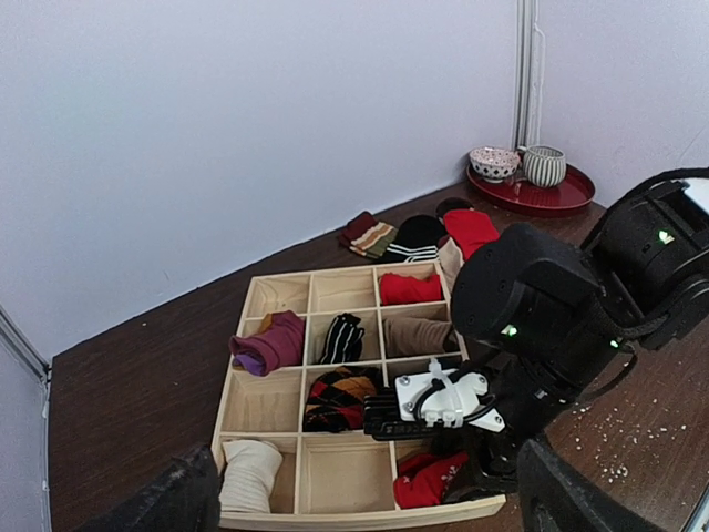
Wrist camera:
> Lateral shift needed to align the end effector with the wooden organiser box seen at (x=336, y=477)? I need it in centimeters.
Left: 3.3 centimetres
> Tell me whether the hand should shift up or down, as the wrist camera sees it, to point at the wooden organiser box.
Down
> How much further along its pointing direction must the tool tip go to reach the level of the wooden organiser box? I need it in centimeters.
16.1 centimetres
